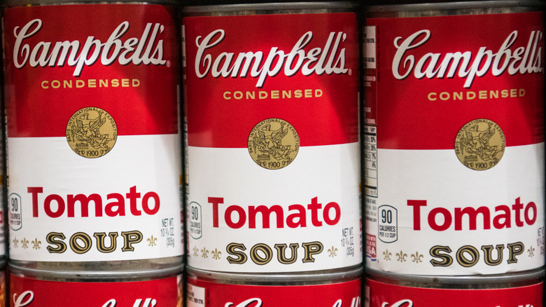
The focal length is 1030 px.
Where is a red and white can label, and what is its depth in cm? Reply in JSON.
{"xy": [453, 143], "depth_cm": 37.8}
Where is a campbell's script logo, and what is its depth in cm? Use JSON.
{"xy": [89, 48], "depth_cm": 38.1}
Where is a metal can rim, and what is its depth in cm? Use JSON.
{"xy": [460, 279], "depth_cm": 38.3}
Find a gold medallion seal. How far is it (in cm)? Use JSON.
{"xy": [480, 144], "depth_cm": 37.7}
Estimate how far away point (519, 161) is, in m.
0.383
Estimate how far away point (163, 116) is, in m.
0.393
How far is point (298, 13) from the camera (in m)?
0.378
